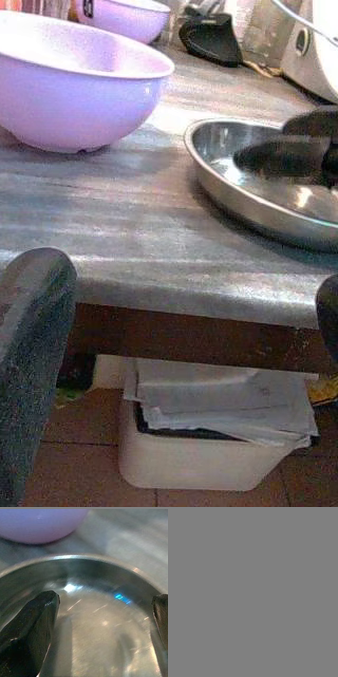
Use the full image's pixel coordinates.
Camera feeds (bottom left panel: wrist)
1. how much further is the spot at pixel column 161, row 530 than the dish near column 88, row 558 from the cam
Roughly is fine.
Something like 10 cm.
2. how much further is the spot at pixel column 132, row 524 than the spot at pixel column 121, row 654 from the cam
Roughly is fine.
Something like 12 cm.
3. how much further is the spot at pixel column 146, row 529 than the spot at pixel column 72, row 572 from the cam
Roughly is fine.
Something like 9 cm.
